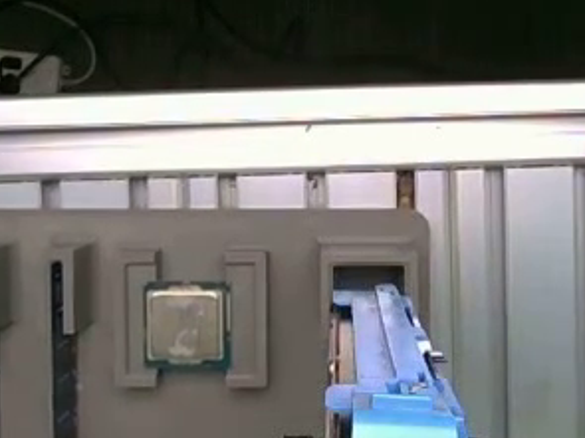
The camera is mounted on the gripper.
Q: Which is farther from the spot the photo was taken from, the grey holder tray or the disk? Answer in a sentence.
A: The farther one is the grey holder tray.
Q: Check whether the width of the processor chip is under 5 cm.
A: Yes
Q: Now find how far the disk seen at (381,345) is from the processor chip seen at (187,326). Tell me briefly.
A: Roughly 16.1 cm.
